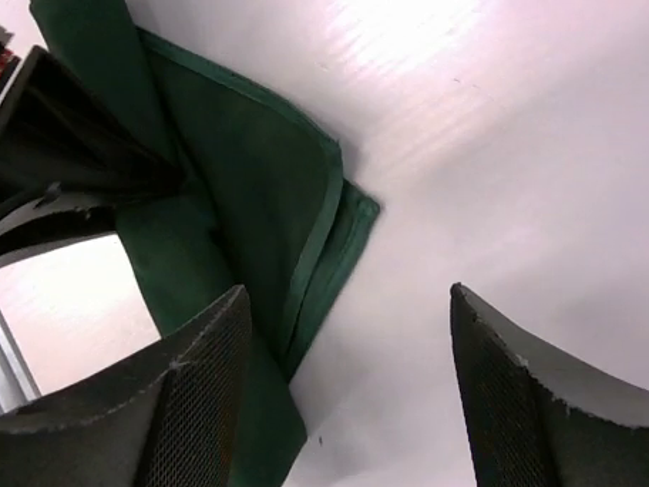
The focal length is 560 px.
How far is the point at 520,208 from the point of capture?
20.1 centimetres

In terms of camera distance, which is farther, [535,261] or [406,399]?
[406,399]

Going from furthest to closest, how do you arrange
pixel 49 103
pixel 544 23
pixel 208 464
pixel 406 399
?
pixel 406 399, pixel 49 103, pixel 544 23, pixel 208 464

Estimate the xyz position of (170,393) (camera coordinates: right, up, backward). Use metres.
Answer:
(-0.024, -0.023, -0.088)

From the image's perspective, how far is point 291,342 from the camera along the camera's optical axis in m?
0.258

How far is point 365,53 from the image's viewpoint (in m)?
0.219

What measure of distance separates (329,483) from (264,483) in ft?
0.153

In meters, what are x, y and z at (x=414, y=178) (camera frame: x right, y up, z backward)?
(0.036, 0.026, -0.219)

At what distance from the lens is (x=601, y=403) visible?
7.5cm

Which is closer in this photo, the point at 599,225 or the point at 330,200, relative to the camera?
the point at 599,225

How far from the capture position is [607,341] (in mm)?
195

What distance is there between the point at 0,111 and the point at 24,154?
15 millimetres

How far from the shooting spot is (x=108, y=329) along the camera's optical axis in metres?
0.321

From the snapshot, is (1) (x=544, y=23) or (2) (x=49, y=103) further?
(2) (x=49, y=103)

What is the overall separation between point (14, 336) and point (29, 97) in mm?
218

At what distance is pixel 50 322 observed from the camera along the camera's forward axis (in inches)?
13.60

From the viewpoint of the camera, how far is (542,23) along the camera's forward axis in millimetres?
186

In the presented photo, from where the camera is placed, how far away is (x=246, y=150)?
25.3 centimetres

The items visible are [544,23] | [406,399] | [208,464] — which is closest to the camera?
[208,464]

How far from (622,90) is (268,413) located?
0.184m

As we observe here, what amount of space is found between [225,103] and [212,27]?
35mm

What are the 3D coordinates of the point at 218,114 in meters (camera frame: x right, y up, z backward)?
(-0.048, 0.059, -0.255)
